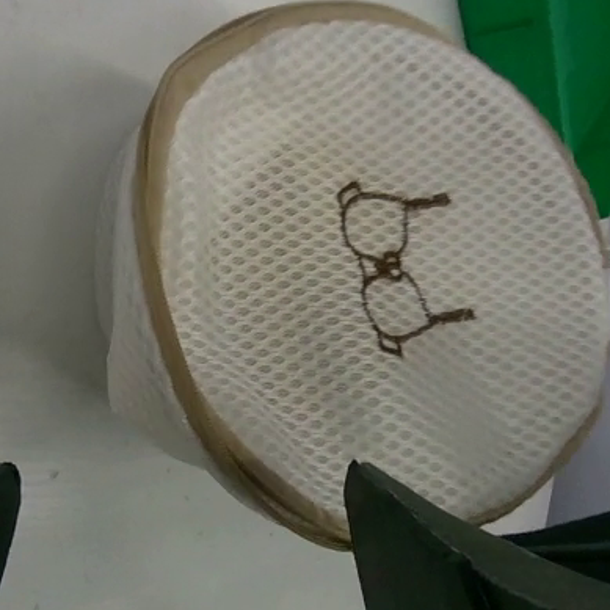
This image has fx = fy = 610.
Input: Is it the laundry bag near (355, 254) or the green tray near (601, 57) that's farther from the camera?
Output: the green tray
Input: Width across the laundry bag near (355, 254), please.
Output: 0.163 metres
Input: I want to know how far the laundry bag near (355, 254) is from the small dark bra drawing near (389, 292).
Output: 0.016 metres
